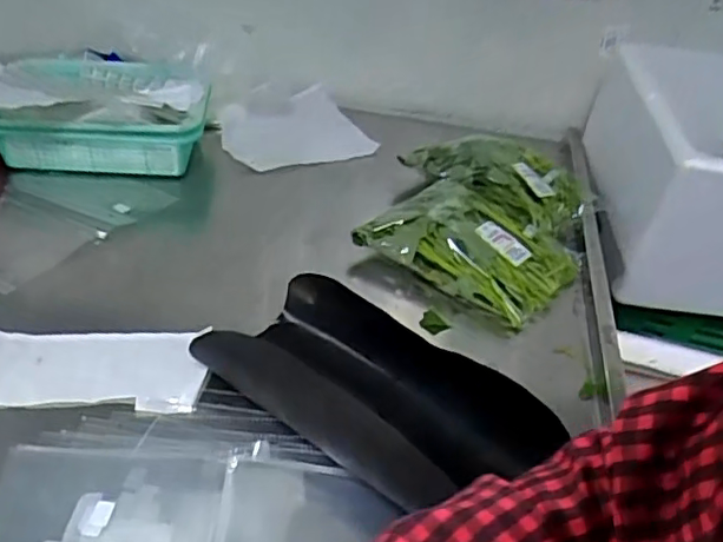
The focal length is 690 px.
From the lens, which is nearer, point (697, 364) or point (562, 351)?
point (562, 351)

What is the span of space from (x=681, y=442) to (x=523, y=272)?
71.5cm

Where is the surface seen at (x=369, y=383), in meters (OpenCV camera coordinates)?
(0.010, 0.133, 0.818)

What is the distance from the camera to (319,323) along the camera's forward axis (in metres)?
0.88

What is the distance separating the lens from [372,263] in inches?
45.46

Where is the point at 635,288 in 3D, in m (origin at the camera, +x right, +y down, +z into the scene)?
(0.474, 0.030, 1.215)

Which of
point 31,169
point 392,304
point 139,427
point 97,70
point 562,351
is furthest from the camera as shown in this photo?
point 97,70

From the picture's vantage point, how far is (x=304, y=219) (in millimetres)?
1427

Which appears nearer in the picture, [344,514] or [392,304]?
[344,514]

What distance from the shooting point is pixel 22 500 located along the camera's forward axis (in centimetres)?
68.0

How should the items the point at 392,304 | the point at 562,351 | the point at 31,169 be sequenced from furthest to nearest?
the point at 31,169 → the point at 392,304 → the point at 562,351

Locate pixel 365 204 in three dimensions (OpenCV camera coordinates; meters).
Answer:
(0.008, -0.150, 1.556)

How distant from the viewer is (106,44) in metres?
1.95

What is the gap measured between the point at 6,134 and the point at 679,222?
1.20 meters

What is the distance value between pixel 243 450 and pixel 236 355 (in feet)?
0.34

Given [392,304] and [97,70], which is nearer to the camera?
[392,304]

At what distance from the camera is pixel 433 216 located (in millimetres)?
1133

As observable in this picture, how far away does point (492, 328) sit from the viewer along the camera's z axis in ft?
3.34

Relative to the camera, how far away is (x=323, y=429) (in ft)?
2.24

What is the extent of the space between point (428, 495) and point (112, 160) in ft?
3.24

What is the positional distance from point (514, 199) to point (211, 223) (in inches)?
23.17

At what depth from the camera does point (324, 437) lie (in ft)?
2.26

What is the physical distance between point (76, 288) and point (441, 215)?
0.61 meters
